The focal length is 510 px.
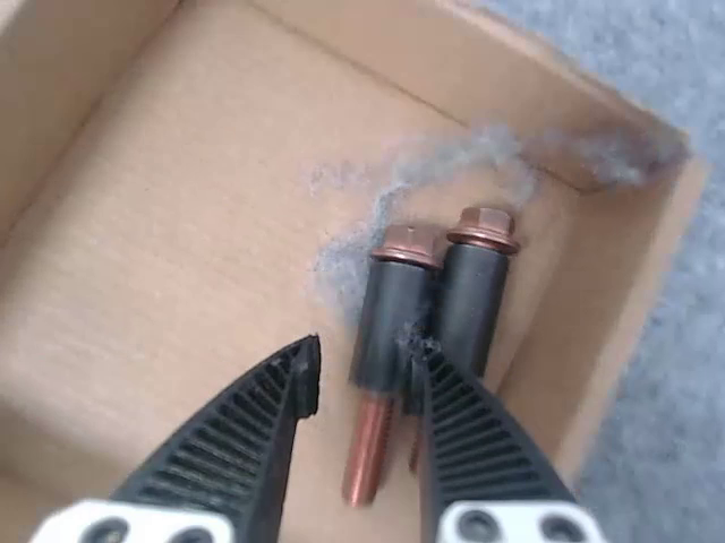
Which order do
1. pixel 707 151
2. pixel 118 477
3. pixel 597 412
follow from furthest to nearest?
pixel 707 151, pixel 118 477, pixel 597 412

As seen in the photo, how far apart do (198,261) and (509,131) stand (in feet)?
0.337

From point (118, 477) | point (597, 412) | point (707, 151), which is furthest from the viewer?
point (707, 151)

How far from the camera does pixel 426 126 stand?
0.166m

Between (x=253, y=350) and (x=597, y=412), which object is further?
(x=253, y=350)

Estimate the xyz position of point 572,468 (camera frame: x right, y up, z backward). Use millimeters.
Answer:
(45, -44, -115)

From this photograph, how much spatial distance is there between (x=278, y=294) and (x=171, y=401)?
43 millimetres

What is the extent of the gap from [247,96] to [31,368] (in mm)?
105

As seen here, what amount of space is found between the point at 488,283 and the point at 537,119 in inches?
1.91

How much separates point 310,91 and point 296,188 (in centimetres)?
3.4

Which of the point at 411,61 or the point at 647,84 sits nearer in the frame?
the point at 411,61

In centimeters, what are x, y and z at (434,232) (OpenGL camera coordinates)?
(2.0, 1.3, -16.4)

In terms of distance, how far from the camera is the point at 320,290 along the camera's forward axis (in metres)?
0.159

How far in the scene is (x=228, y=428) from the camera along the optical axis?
3.77 inches

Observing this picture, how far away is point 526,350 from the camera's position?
6.12 inches

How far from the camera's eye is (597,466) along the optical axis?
15.9 cm

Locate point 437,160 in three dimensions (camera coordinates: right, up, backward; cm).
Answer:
(2.1, 3.6, -16.5)

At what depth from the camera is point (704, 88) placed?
0.606ft

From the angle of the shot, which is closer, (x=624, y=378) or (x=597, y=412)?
(x=597, y=412)

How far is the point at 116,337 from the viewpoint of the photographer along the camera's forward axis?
0.498 feet

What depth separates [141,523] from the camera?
72 millimetres

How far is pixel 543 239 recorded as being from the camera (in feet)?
0.545

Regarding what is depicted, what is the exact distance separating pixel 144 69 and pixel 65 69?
0.094ft
